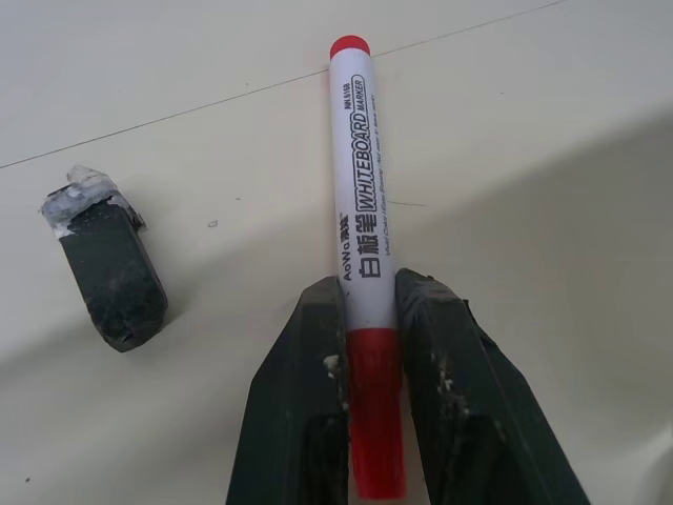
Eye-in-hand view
The scene depth at the spot at pixel 641,477 is 9.2cm.
The distance from the camera to the marker @ 363,210 is 10.4cm.
The camera's distance to the spot at pixel 393,375 comes out to 8.9cm.
The distance between the lens and the spot at pixel 518,396 is 6.4cm.
